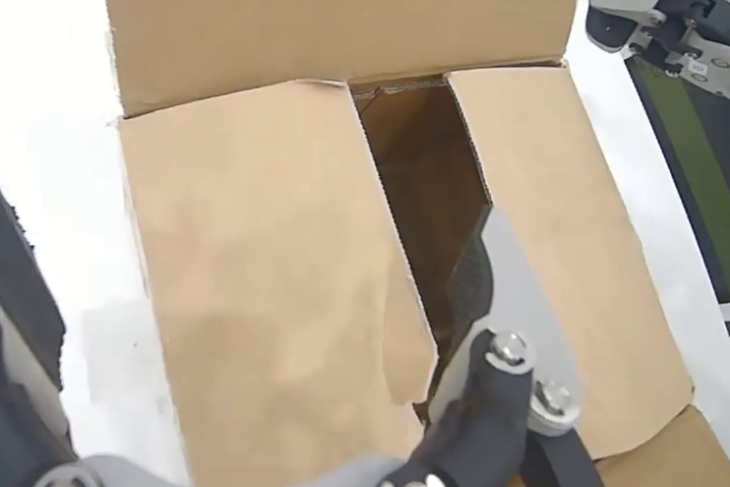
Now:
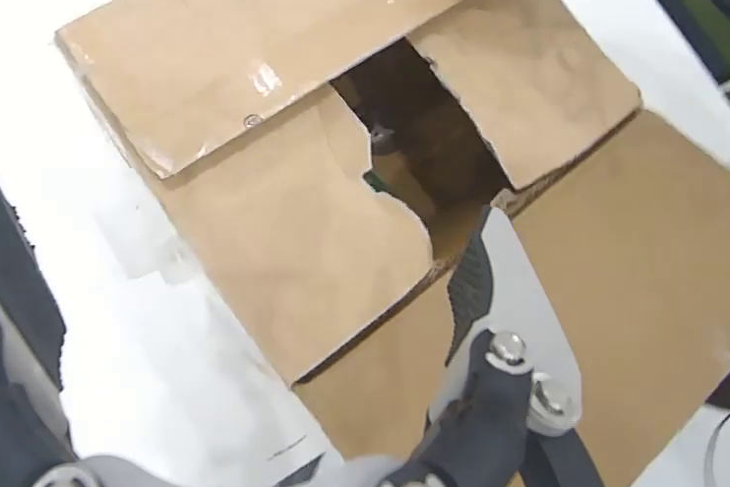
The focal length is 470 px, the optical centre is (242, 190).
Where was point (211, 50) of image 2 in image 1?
[260, 207]
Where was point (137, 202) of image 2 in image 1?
[118, 296]
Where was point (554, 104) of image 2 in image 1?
[600, 369]
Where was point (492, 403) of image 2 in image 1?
on the gripper
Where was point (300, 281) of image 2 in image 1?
out of view
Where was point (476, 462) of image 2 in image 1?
on the gripper
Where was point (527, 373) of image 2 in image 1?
on the gripper
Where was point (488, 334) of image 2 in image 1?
on the gripper
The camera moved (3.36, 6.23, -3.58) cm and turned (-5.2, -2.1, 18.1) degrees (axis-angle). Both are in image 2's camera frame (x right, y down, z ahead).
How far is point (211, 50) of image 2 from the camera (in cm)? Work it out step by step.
Match in image 1: (260, 207)
Lens distortion: small
Corrected for the turn = (260, 207) rotated by (5.2, 2.1, -18.1) degrees = (275, 156)
Shift in y = 156 - 50 = 106 px
Pixels from centre = 156 - 190 = -34 px
Depth = (focal length * move down - pixels from centre * move ahead) / shift = (470 * 6.23 - (-34) * (-3.58)) / 106 = (2928.1 - 121.72) / 106 = 2806.38 / 106 = 26.5 cm
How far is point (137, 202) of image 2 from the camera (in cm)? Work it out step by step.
Match in image 1: (118, 296)
Lens distortion: small
Corrected for the turn = (118, 296) rotated by (5.2, 2.1, -18.1) degrees = (169, 282)
Shift in y = 282 - 202 = 80 px
Pixels from centre = 282 - 190 = 92 px
Depth = (focal length * move down - pixels from centre * move ahead) / shift = (470 * 6.23 - 92 * (-3.58)) / 80 = (2928.1 - (-329.36)) / 80 = 3257.46 / 80 = 40.7 cm
